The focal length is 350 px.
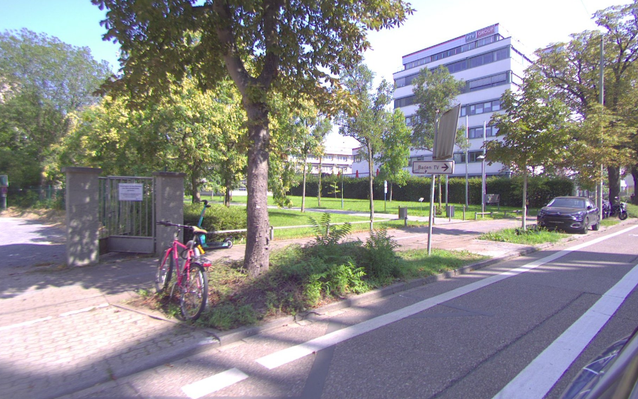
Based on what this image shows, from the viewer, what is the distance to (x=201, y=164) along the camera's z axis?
1102 cm

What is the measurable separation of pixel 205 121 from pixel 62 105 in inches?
886

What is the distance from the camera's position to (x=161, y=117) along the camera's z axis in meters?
9.83

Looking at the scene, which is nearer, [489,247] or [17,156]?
[489,247]

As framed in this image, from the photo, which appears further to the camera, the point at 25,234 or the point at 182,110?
the point at 25,234

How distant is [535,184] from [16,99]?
142 ft

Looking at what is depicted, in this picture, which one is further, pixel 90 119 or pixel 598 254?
pixel 90 119

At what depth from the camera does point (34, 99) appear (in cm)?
2550

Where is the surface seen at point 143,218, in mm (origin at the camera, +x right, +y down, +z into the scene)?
(-4370, 447, 8630)

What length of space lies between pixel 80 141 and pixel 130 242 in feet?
19.2

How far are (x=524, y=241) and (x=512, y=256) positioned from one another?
256cm

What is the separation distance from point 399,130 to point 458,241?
104 ft

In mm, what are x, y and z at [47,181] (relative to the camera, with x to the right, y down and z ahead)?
(-24613, -1570, 31302)

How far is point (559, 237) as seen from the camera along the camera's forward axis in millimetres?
11990

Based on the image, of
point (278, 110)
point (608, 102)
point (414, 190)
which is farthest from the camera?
point (414, 190)

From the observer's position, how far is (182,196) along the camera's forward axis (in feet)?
27.1

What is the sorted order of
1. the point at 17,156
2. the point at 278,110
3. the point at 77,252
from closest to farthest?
the point at 278,110 → the point at 77,252 → the point at 17,156

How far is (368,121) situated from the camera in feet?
54.4

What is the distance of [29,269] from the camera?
6.52m

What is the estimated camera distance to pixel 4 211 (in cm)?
2945

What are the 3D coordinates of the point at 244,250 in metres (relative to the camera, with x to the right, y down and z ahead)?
(-1.86, 1.21, 8.71)

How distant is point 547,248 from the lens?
10144mm

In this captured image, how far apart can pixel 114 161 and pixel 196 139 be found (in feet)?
9.74
